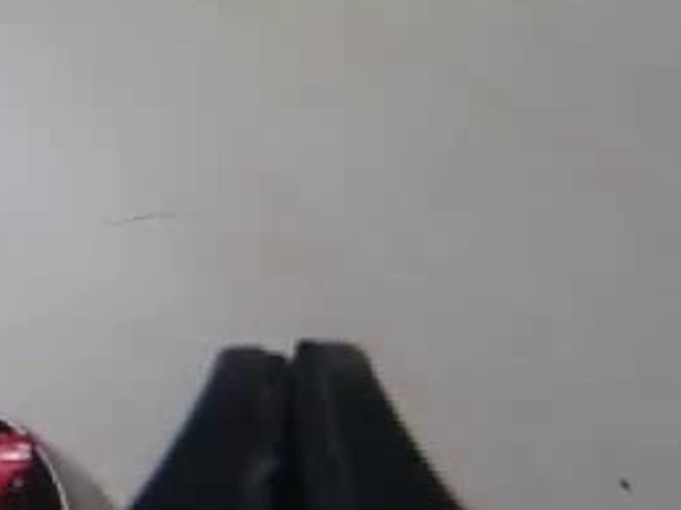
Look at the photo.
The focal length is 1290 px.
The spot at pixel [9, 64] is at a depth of 39 centimetres.
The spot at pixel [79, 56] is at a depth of 38 centimetres.
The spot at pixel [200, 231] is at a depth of 36 centimetres.
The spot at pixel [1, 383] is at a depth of 35 centimetres.
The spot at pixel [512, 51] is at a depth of 37 centimetres.
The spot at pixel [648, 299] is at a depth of 34 centimetres.
